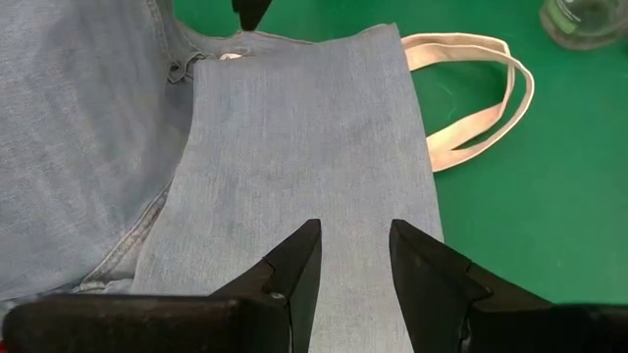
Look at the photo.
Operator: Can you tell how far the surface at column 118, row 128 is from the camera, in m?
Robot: 0.255 metres or so.
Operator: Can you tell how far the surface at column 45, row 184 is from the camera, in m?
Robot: 0.217 metres or so.
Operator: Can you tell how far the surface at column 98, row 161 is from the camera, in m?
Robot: 0.244 metres or so.
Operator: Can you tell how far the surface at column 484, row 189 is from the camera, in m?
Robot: 0.304 metres or so.
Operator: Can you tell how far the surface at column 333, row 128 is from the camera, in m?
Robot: 0.304 metres or so.
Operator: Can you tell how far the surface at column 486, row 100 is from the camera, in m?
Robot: 0.334 metres or so.
